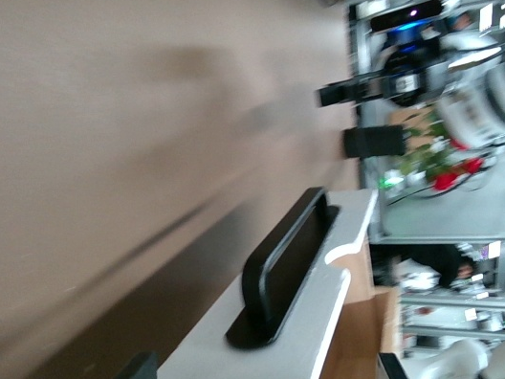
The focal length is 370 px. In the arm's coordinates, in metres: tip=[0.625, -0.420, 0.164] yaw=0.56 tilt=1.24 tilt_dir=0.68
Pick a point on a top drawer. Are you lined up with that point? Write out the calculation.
Top drawer: pixel (271, 368)
Going straight down, the gripper lands at: (4, 329)
Error right in the image ≈ 0.024 m
Error up in the image ≈ -0.014 m
Image right, in the arm's axes = (cos(yaw), sin(yaw)) = (cos(0.56), sin(0.56)) = (0.847, 0.531)
Image up, in the arm's axes = (-sin(yaw), cos(yaw)) = (-0.531, 0.847)
Move = error right * image right + error up * image up = 0.024 * (0.847, 0.531) + (-0.014) * (-0.531, 0.847) = (0.028, 0.001) m
Target = tip + move = (0.625, -0.420) + (0.028, 0.001) = (0.653, -0.419) m
Distance to move = sqrt(0.028^2 + 0.001^2) = 0.028 m
Lined up (within 0.02 m)? 0.028 >= 0.02, so no
